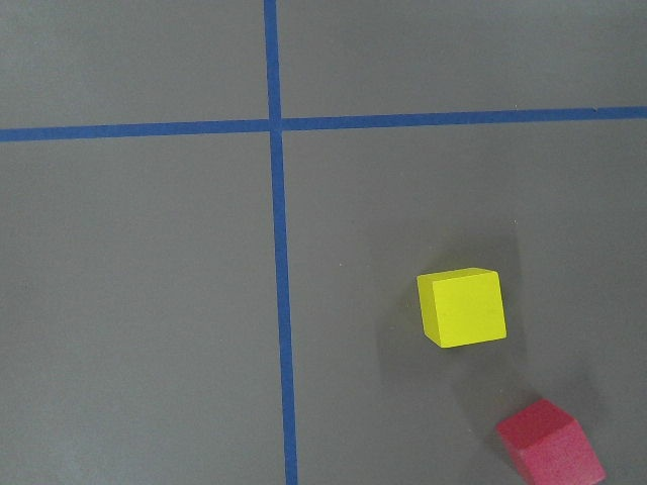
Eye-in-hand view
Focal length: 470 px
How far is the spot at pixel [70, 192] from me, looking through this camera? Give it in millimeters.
Around 381 millimeters
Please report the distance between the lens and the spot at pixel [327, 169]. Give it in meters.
Around 0.387 meters
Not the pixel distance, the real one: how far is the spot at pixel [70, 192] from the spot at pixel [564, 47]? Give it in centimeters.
Around 42.6 centimeters
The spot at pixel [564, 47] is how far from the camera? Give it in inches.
Around 15.4 inches
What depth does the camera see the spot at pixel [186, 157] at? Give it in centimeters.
Around 38.4 centimeters
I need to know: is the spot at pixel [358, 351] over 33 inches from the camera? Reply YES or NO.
NO
